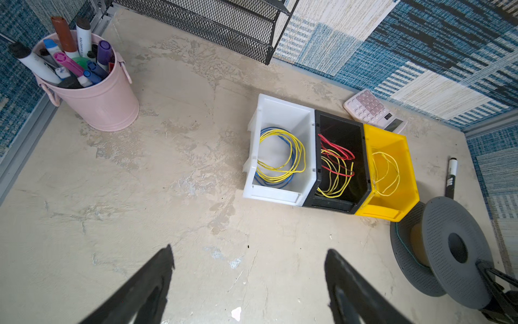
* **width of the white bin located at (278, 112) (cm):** 12.1
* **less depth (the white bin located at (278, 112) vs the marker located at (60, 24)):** marker
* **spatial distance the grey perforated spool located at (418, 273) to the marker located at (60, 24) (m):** 0.762
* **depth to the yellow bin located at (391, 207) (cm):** 40.2
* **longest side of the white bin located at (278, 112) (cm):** 18.4
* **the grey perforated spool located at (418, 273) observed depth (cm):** 40.8
